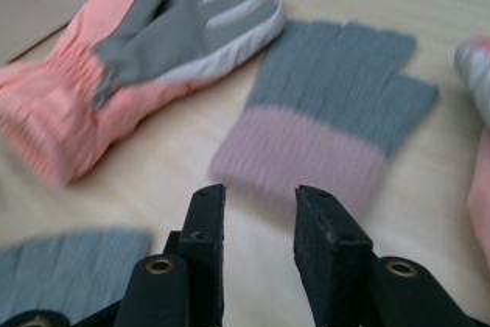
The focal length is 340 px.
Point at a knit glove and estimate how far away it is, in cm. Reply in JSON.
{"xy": [333, 112], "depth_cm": 20.5}
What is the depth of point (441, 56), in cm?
21.4
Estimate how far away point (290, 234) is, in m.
0.171
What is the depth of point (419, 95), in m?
0.201
